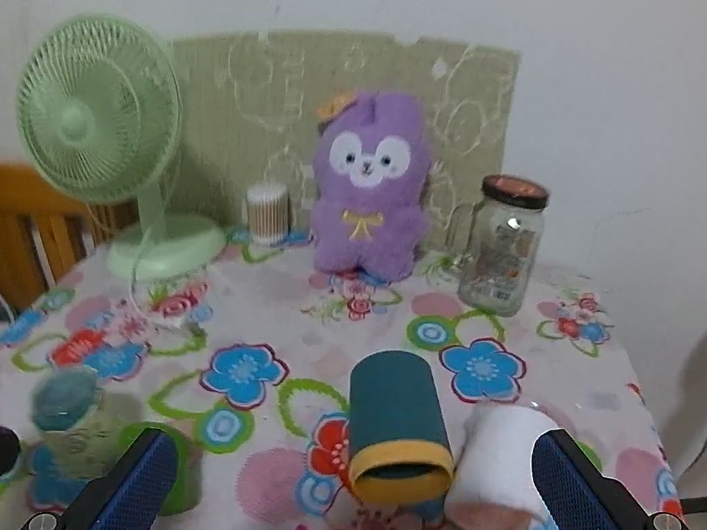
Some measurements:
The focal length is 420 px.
[request] check: width of the cotton-swab tub < 2 centimeters? Write 1 for yes and 0 for no.
[reply] 0
[request] Let me know the depth of the purple plush. Use centimeters. Round it.
[reply] 46 centimeters.
[request] Which sits further from the lens, the white cup or the green fan?
[reply] The green fan.
[request] Tell me how long the cotton-swab tub is, end to end. Use centimeters. Round it.
[reply] 9 centimeters.
